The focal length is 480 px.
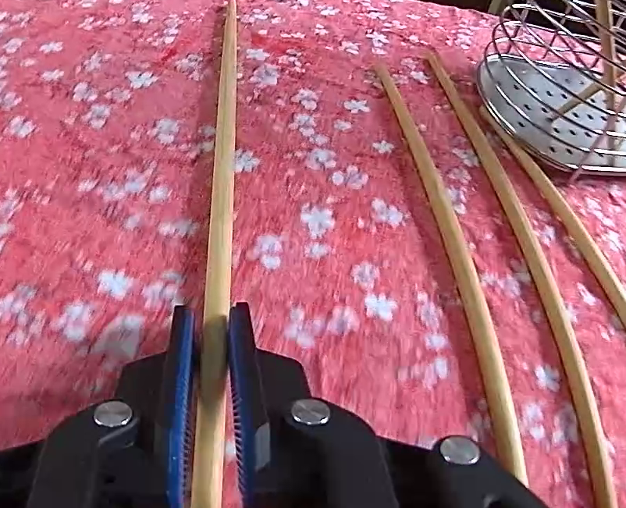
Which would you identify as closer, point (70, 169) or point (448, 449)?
point (448, 449)

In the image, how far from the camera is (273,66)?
19.7cm

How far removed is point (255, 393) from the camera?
0.289 feet

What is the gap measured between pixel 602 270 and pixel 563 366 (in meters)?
0.05

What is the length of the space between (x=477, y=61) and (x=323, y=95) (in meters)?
0.10

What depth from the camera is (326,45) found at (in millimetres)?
215

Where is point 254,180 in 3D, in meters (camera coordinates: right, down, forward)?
(-0.019, -0.025, 0.161)

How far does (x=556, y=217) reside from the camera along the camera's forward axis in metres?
0.18

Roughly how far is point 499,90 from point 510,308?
97 mm

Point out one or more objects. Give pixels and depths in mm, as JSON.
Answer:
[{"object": "chopstick", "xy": [220, 161], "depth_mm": 159}]

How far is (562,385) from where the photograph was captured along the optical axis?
141 millimetres

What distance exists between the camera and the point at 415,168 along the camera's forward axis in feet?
0.59

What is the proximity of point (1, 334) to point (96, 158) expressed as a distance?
7.1 centimetres

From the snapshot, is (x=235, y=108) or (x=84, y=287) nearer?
(x=84, y=287)

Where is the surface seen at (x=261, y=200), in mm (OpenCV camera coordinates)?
(-17, -17, 156)

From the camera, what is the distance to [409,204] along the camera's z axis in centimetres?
16.9

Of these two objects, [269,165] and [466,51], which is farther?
[466,51]

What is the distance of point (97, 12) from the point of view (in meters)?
0.20
